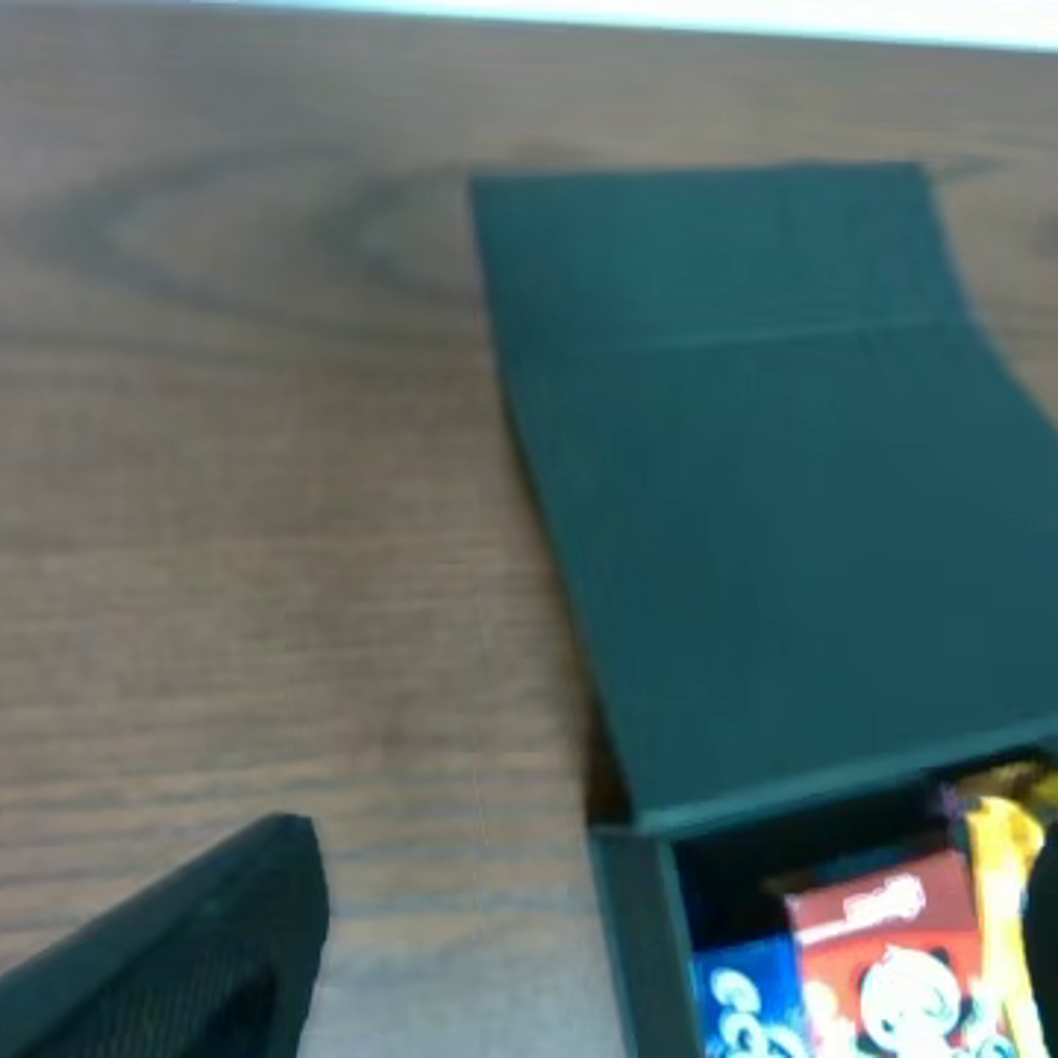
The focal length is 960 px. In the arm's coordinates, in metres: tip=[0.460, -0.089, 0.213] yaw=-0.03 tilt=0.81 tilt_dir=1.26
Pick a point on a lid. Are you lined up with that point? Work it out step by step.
Lid: at (874, 592)
Going straight down, the gripper lands at: (466, 843)
Gap right in the image ≈ 0.112 m
Gap up in the image ≈ 0.074 m
Image right, in the arm's axes = (cos(yaw), sin(yaw)) = (cos(-0.03), sin(-0.03)) = (1.000, -0.030)
Image up, in the arm's axes = (-sin(yaw), cos(yaw)) = (0.030, 1.000)
Move = gap right × image right + gap up × image up = 0.112 × (1.000, -0.030) + 0.074 × (0.030, 1.000) = (0.114, 0.071) m
Goal = tip + move = (0.460, -0.089) + (0.114, 0.071) = (0.574, -0.018) m
Length of the move = √(0.114² + 0.071²) = 0.134 m
Lined up (within 0.02 m)? 0.134 ≥ 0.02, so no
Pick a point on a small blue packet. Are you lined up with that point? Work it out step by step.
Small blue packet: at (750, 988)
Going straight down, the gripper lands at: (466, 843)
Gap right in the image ≈ 0.074 m
Gap up in the image ≈ -0.037 m
Image right, in the arm's axes = (cos(yaw), sin(yaw)) = (cos(-0.03), sin(-0.03)) = (1.000, -0.030)
Image up, in the arm's axes = (-sin(yaw), cos(yaw)) = (0.030, 1.000)
Move = gap right × image right + gap up × image up = 0.074 × (1.000, -0.030) + (-0.037) × (0.030, 1.000) = (0.073, -0.039) m
Goal = tip + move = (0.460, -0.089) + (0.073, -0.039) = (0.533, -0.128) m
Length of the move = √(0.073² + (-0.039)²) = 0.083 m
Lined up (within 0.02 m)? 0.083 ≥ 0.02, so no
